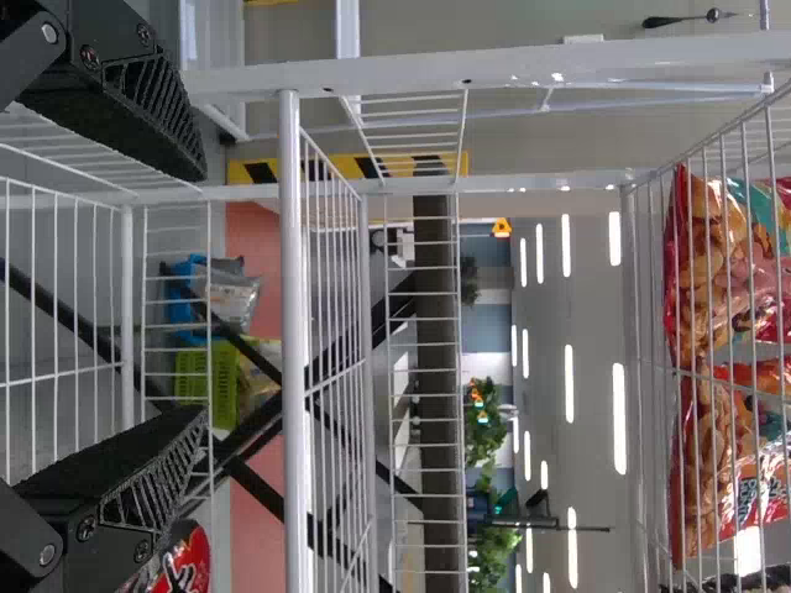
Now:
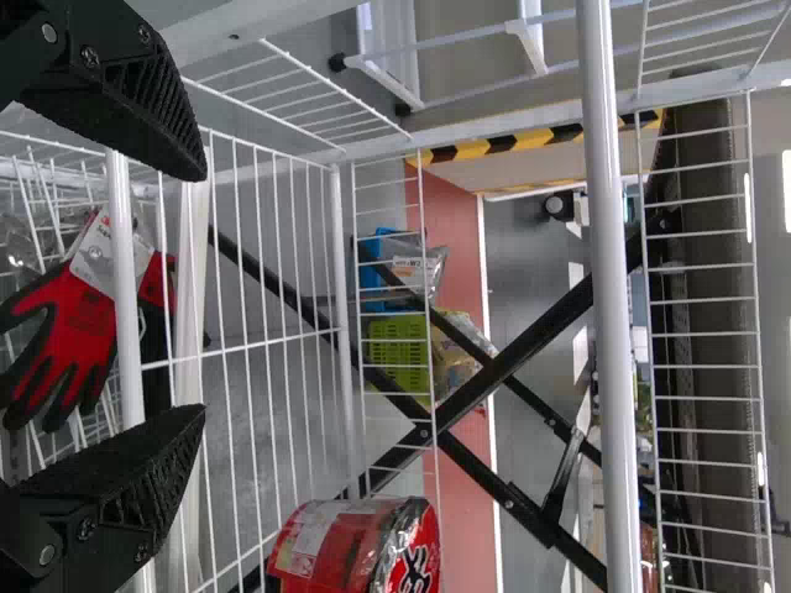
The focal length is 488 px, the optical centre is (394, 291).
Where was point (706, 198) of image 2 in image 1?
[430, 267]
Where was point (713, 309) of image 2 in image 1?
[433, 351]
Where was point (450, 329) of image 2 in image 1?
[258, 357]
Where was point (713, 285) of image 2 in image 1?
[434, 334]
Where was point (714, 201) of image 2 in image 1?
[436, 270]
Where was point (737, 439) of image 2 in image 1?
[447, 450]
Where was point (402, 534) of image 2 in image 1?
[166, 554]
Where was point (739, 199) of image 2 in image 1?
[453, 270]
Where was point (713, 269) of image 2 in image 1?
[434, 321]
